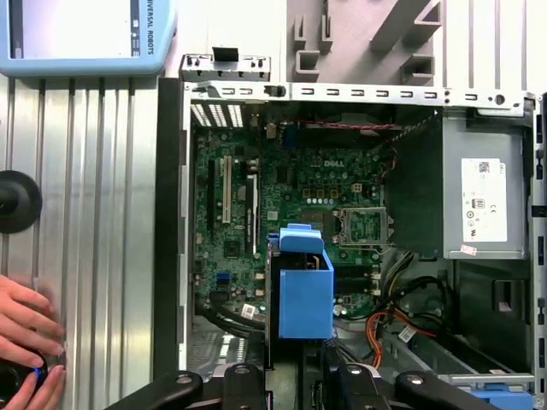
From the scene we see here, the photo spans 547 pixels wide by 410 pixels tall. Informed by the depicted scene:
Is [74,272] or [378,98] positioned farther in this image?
[74,272]

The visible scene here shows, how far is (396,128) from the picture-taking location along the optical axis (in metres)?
0.310

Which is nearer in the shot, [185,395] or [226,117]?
[185,395]

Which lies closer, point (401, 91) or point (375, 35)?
point (401, 91)

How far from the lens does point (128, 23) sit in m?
0.430

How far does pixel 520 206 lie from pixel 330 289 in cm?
28.4

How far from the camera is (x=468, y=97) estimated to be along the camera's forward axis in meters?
0.299

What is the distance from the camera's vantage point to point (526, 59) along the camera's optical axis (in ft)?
1.590

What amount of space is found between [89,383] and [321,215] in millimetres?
380

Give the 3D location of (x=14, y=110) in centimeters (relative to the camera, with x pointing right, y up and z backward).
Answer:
(-34.8, 13.2, -44.9)

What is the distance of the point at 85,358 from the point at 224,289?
0.210 m

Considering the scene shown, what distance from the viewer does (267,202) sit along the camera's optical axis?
444mm

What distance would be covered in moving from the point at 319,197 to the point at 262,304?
156 millimetres

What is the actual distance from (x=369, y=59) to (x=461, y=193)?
0.824ft

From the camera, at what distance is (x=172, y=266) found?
282 millimetres

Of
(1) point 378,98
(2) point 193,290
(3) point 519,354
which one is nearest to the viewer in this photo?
(1) point 378,98

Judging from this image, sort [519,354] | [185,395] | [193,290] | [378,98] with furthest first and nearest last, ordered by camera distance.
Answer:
[193,290] → [519,354] → [378,98] → [185,395]

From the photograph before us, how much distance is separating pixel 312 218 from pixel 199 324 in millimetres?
203

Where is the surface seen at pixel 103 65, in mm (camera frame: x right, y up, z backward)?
(-215, 182, -424)

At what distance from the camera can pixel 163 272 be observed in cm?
28.2

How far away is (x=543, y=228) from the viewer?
30.3 cm

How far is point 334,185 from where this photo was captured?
44.8 centimetres

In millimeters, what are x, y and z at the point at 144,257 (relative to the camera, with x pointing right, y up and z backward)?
(-172, -65, -451)
